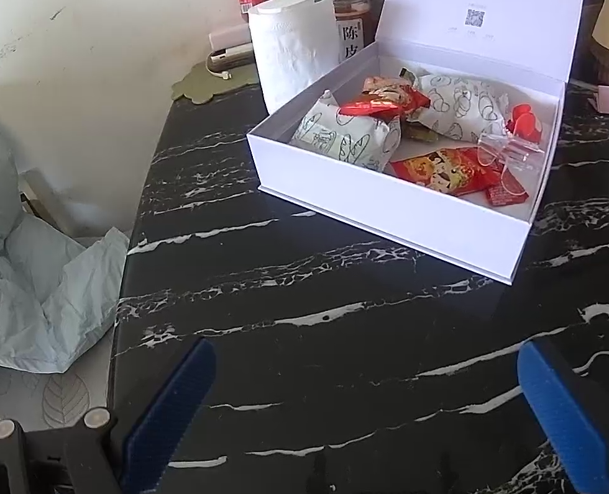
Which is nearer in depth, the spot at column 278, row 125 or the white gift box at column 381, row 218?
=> The white gift box at column 381, row 218.
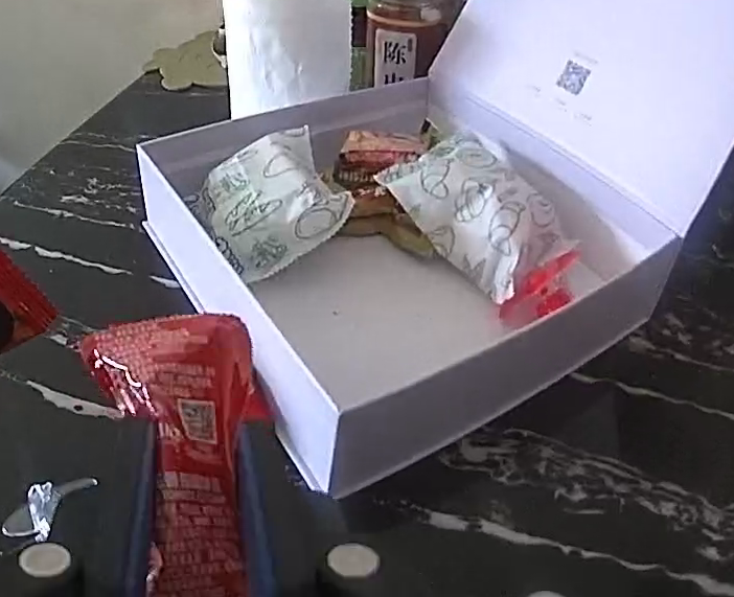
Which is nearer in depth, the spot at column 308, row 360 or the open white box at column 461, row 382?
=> The open white box at column 461, row 382.
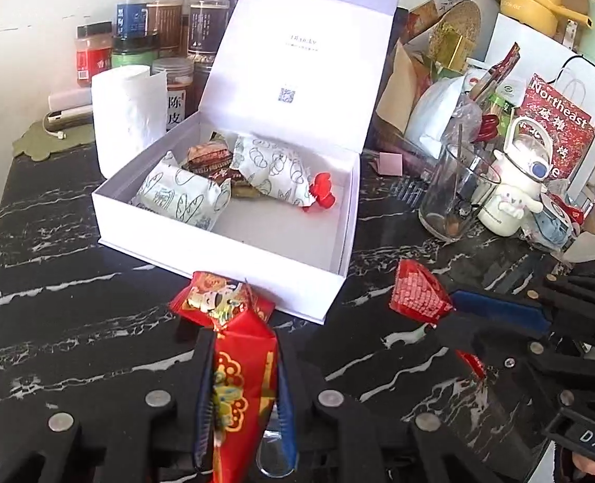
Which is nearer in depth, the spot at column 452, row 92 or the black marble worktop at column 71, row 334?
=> The black marble worktop at column 71, row 334.
